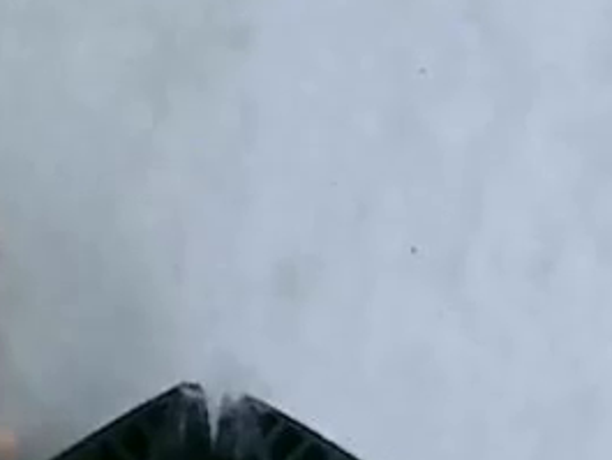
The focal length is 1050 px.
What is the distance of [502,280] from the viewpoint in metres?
0.155

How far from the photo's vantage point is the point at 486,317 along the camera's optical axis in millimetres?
153

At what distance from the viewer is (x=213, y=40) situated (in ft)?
0.484

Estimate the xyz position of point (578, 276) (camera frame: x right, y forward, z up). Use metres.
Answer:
(0.040, 0.157, -0.007)

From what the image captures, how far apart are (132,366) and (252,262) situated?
0.022 m

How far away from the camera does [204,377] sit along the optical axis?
14.0cm

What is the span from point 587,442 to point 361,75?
0.063 metres

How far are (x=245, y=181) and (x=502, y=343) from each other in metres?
0.044

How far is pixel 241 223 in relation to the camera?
0.145 m

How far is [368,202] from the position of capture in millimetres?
151

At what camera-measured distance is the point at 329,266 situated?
0.148m

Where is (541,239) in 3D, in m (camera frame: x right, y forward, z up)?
(0.034, 0.156, -0.001)

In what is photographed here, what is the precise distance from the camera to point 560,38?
0.161 metres

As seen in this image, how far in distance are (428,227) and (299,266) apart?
2.0 centimetres

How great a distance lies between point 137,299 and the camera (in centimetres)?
13.9

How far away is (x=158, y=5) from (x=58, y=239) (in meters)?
0.035

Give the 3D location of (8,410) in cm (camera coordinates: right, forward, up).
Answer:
(-3.8, 13.1, -2.3)

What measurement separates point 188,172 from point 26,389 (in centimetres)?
3.7
